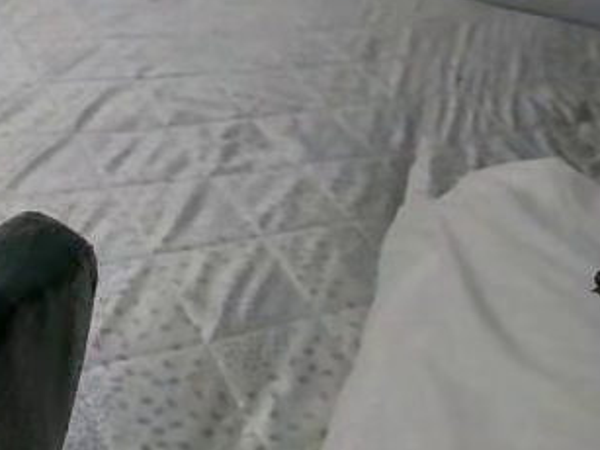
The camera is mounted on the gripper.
camera range gap the spot at (x=481, y=304) over the pillow @ (x=524, y=409) (mm):
74
depth to the spot at (x=405, y=259) (mm):
540
distance from camera to the spot at (x=595, y=224) (mm):
517
distance camera to the spot at (x=184, y=366) (mm):
541
3D distance between the pillow @ (x=524, y=409) and the spot at (x=409, y=108) (mm):
578
farther of the spot at (x=409, y=108) and the spot at (x=32, y=122):
spot at (x=409, y=108)
sensor-to-spot at (x=88, y=443) distance (mm):
477
the spot at (x=481, y=304)–the spot at (x=595, y=224) distance (mm):
131
